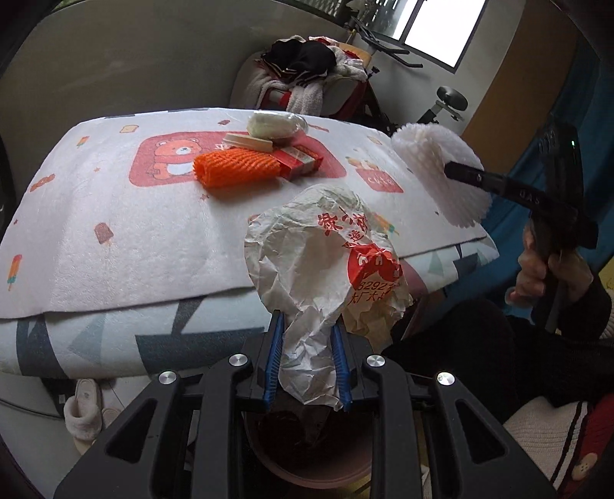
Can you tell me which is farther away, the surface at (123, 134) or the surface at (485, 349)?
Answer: the surface at (123, 134)
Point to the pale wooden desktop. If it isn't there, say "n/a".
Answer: n/a
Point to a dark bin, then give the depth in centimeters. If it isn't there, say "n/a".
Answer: (307, 449), 37.9cm
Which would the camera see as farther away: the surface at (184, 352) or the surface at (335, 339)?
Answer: the surface at (184, 352)
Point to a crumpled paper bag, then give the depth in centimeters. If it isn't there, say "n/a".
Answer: (319, 269), 12.1cm
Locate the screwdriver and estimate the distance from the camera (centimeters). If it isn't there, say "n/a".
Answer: n/a
